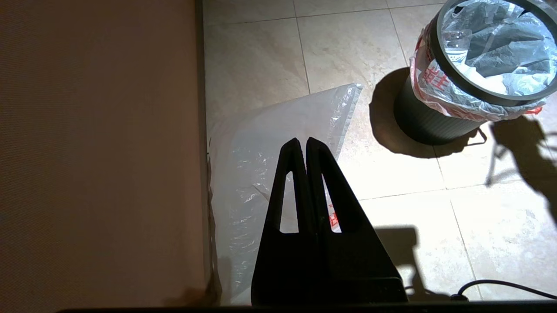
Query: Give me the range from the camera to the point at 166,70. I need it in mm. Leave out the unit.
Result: 497
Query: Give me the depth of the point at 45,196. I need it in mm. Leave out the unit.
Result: 193
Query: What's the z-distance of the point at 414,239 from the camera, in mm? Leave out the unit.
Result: 688
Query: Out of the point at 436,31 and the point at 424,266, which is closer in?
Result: point at 436,31
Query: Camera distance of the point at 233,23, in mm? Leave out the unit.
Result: 938
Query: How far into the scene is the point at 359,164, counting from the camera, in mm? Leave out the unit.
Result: 751
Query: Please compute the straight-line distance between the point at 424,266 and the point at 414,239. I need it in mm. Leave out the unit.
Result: 65
